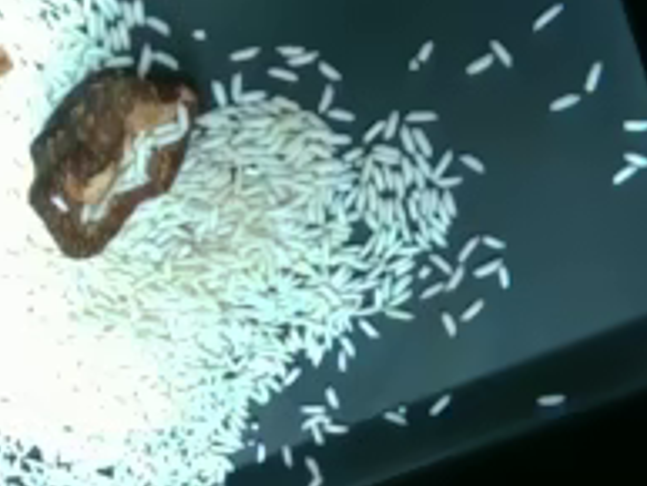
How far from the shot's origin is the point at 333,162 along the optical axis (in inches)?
10.12

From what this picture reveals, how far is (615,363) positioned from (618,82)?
0.07m

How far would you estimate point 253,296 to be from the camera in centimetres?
26.7

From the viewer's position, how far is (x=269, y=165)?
0.26 metres

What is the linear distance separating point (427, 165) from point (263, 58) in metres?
0.04

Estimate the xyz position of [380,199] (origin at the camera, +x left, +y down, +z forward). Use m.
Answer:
(-0.012, -0.009, 0.261)

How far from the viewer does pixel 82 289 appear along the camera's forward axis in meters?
0.26

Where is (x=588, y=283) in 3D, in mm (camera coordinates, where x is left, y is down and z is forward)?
(-59, 10, 274)

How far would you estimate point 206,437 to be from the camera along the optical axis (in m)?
0.28

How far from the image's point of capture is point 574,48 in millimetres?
254

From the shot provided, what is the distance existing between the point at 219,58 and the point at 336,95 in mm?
27

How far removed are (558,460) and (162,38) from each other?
0.14 meters

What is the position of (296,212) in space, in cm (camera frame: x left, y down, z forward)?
(0.7, -0.7, 26.0)

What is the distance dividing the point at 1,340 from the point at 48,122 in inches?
2.27

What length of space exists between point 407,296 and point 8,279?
96 mm

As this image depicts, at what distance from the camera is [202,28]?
0.24m

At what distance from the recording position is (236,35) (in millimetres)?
245

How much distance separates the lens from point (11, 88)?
0.24m
